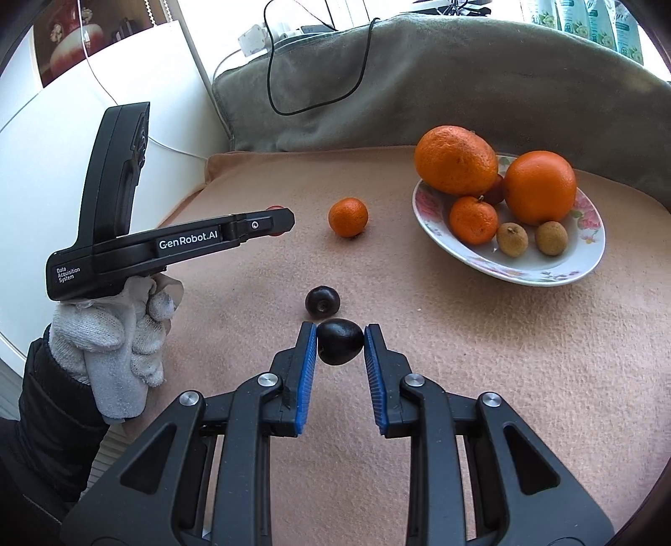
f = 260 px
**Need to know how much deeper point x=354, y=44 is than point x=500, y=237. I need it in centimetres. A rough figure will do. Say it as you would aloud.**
seven centimetres

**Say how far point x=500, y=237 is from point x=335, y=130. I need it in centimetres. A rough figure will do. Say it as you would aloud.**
twenty-seven centimetres

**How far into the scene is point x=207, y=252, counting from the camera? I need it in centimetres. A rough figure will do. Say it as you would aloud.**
twelve centimetres

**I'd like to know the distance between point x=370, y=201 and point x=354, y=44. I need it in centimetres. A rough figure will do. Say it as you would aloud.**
twenty-one centimetres

